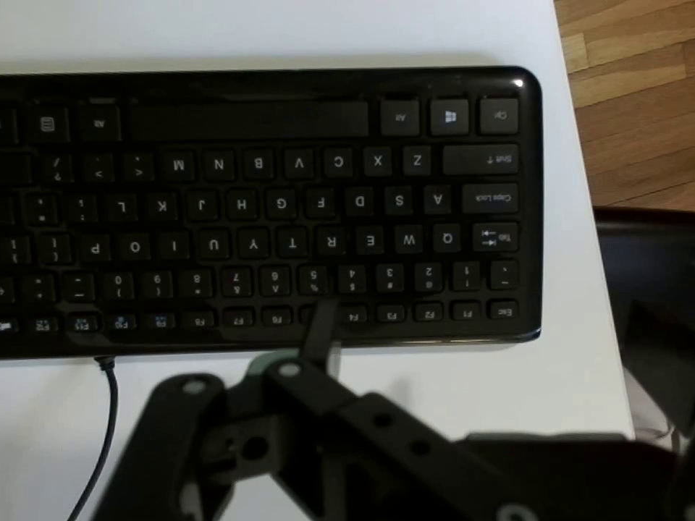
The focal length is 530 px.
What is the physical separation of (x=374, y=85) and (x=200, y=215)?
105 mm

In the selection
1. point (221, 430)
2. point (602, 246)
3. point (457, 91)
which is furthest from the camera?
point (602, 246)

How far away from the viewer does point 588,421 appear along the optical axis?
0.972 ft

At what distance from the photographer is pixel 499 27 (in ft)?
0.851

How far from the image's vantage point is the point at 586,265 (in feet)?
0.918

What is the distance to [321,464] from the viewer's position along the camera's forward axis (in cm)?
9.9

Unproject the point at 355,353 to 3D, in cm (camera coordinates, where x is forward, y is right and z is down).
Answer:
(29.2, 0.5, 5.1)

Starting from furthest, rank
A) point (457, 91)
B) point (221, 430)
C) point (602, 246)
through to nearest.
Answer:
point (602, 246) > point (457, 91) > point (221, 430)

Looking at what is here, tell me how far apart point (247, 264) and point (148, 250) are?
48 millimetres

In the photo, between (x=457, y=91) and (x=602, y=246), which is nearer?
(x=457, y=91)

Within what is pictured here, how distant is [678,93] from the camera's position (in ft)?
3.035

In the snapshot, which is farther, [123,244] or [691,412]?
[123,244]

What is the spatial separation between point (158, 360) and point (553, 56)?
0.260 m

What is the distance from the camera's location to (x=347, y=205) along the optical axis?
10.17 inches

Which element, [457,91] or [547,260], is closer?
[457,91]

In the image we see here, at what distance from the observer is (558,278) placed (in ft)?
0.924

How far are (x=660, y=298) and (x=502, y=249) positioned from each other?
15.8 centimetres

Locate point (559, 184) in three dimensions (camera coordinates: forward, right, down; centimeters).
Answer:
(27.2, 11.1, -4.0)

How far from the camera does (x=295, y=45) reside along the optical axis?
0.264 meters

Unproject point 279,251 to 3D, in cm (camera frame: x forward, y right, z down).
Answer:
(26.3, -3.3, -0.4)

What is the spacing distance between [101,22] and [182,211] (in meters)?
0.099

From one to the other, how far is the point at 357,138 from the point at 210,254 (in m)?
0.091

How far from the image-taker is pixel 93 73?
10.21 inches
